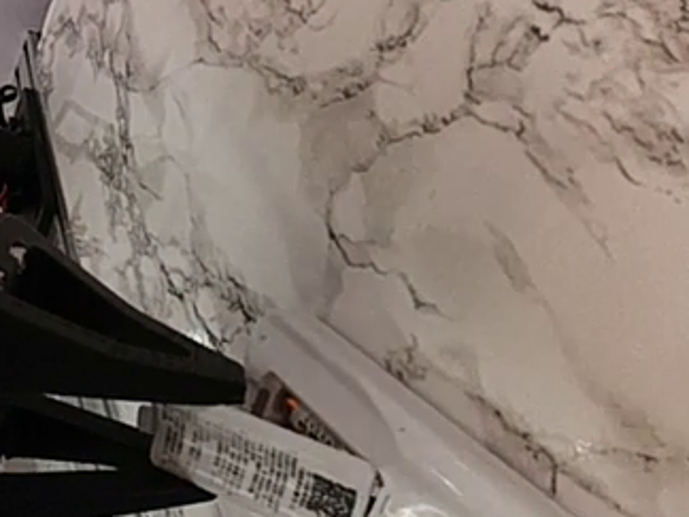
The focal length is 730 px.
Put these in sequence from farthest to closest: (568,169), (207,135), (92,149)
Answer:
1. (92,149)
2. (207,135)
3. (568,169)

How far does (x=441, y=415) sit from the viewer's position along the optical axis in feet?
0.561

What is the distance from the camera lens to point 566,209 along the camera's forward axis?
0.153m

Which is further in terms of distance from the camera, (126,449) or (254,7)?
(254,7)

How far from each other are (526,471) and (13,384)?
10.9 centimetres

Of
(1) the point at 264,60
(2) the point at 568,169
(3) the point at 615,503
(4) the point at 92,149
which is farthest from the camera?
(4) the point at 92,149

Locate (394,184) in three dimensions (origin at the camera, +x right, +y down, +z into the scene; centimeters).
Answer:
(1.4, -2.0, 19.9)

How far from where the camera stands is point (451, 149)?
0.183 m

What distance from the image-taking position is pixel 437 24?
194 mm

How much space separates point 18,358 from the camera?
0.135m

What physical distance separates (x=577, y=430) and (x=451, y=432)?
2.9 centimetres

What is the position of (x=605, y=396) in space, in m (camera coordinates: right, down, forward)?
(0.052, 0.027, 0.138)

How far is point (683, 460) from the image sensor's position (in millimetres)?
122

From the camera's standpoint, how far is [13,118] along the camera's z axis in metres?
0.583

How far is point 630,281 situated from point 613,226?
0.040 feet

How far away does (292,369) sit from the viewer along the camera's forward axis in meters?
0.193

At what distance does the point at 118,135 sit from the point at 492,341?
0.288 m

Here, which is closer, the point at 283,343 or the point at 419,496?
the point at 419,496

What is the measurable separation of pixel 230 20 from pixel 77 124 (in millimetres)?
206

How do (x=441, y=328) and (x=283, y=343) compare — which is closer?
(x=441, y=328)

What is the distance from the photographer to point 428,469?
0.150 meters

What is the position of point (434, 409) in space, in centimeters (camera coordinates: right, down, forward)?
(2.2, 3.6, 17.3)
